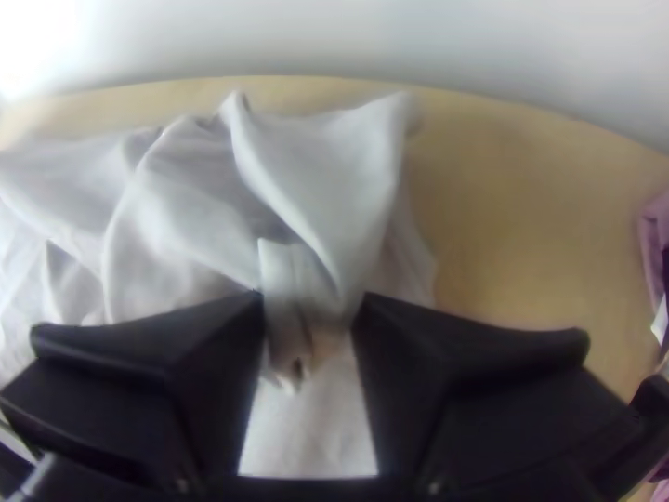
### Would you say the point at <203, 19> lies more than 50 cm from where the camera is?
no

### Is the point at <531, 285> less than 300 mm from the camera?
yes

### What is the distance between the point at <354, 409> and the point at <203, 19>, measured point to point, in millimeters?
430 mm

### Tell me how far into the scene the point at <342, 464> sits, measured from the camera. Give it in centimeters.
15 cm

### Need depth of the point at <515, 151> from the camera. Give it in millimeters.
206 mm

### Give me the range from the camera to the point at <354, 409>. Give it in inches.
6 in

